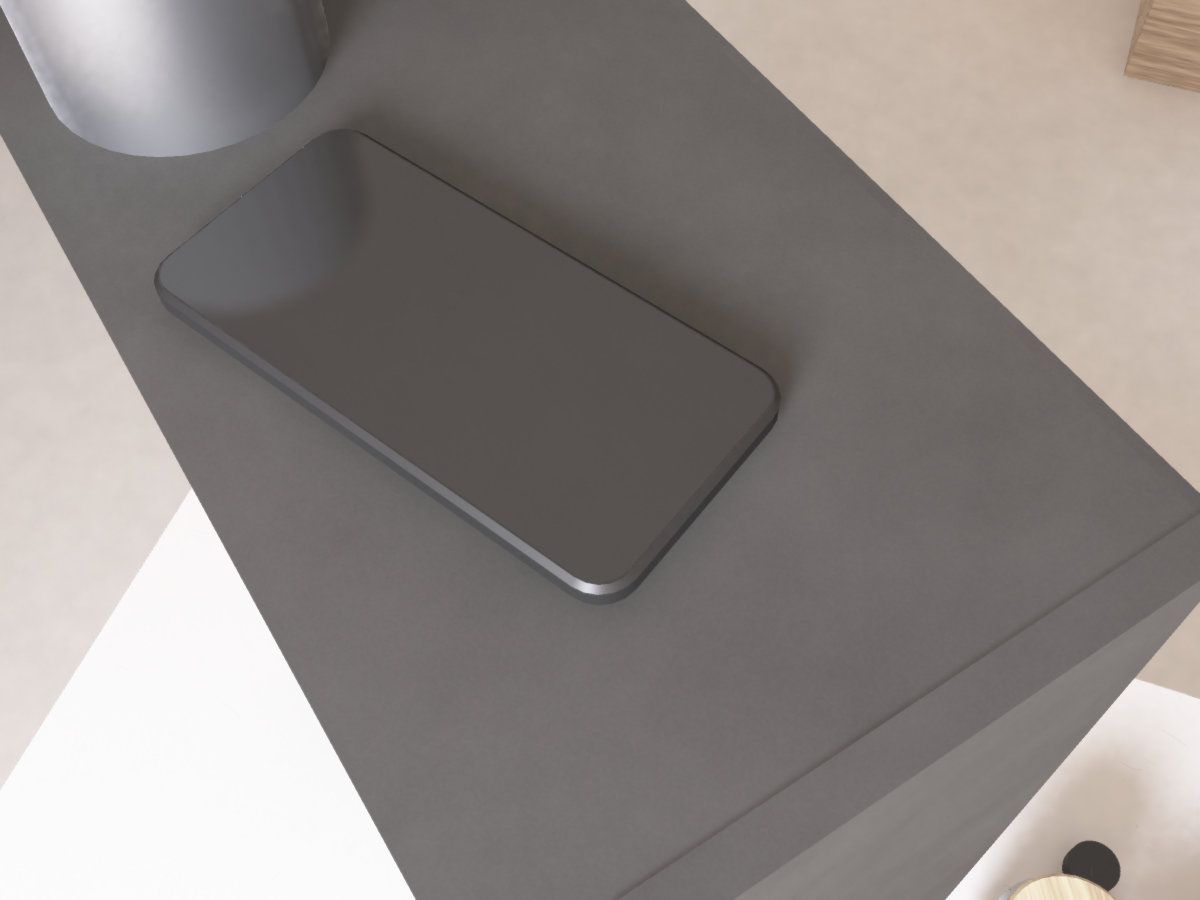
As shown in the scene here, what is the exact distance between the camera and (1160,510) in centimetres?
28.4

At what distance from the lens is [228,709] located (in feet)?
3.103

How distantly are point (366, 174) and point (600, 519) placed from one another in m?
0.119

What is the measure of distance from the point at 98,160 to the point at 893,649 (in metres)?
0.244

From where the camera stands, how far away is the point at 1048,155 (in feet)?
8.226

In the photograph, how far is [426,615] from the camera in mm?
274

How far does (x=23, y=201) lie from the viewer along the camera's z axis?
249.1cm

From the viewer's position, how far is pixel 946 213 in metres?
2.431

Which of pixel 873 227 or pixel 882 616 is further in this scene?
pixel 873 227

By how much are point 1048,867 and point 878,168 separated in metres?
1.838

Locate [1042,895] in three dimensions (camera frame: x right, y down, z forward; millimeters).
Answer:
(250, 252, 727)

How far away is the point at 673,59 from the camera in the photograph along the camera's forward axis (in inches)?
14.41

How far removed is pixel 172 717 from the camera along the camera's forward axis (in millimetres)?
943

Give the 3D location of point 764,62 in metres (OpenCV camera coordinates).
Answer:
(0.341, -0.803, 2.665)

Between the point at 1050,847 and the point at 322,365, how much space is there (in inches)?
29.53

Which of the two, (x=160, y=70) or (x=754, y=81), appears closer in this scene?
(x=160, y=70)

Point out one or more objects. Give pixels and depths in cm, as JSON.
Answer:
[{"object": "phone", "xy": [475, 360], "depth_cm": 30.0}]

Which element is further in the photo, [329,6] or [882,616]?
[329,6]
